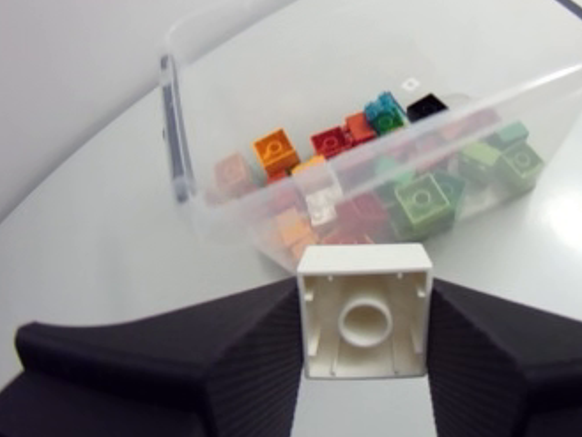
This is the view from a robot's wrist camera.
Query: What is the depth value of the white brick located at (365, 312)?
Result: 9.8 centimetres.
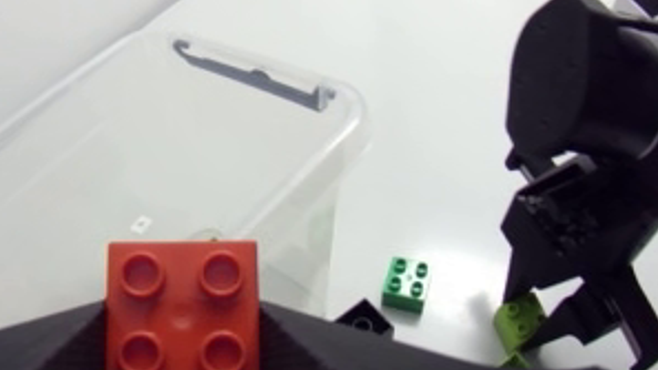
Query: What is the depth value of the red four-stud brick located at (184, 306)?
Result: 9.6 centimetres.
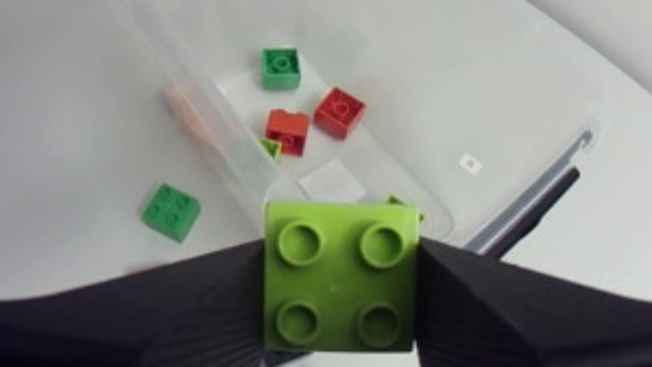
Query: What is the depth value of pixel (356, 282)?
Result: 9.8 centimetres.
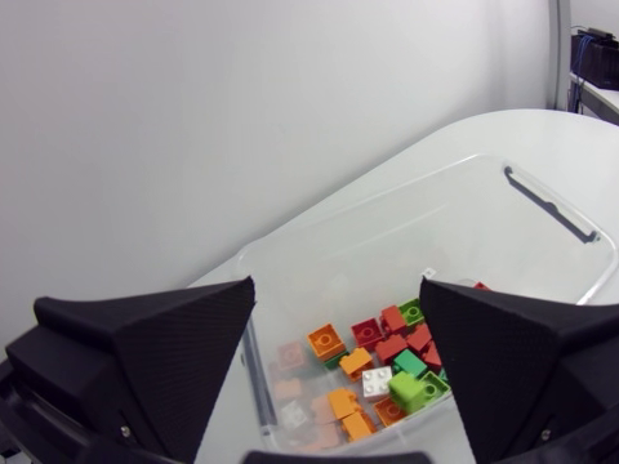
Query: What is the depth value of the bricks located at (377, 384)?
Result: 27.4 centimetres.
